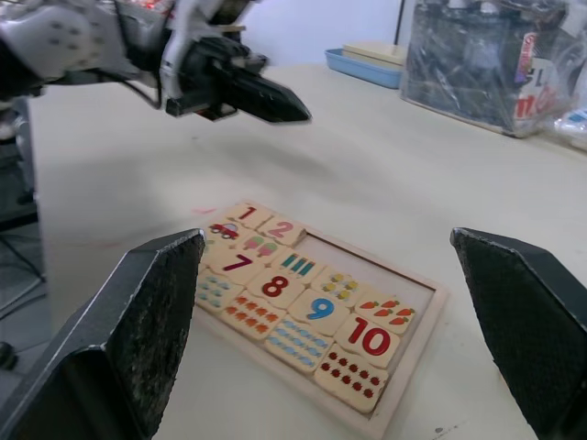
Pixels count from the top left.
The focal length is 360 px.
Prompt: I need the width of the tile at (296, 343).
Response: about 3.4 cm

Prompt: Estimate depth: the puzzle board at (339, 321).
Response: about 22.7 cm

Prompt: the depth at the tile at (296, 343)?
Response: about 21.3 cm

